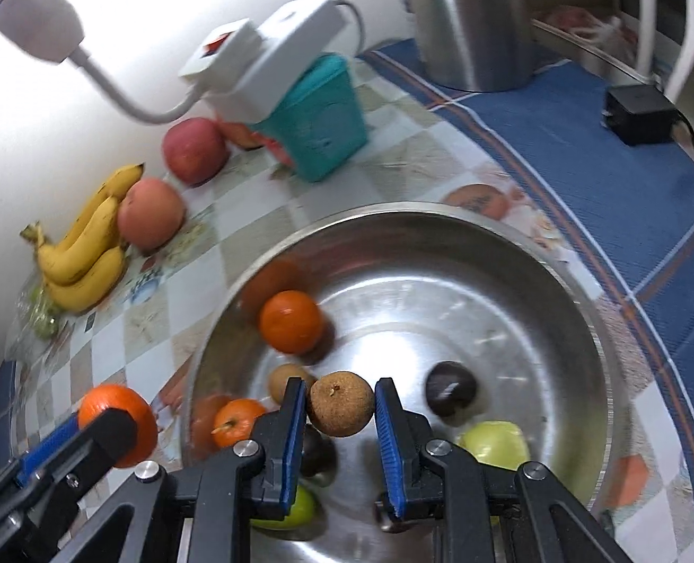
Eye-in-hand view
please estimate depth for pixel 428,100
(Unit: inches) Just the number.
10.6
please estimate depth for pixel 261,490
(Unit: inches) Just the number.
2.6
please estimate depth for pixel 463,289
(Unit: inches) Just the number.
7.0
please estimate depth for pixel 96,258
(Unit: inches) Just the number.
11.4
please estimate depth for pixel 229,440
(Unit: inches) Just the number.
6.1
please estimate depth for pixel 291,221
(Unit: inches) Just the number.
9.8
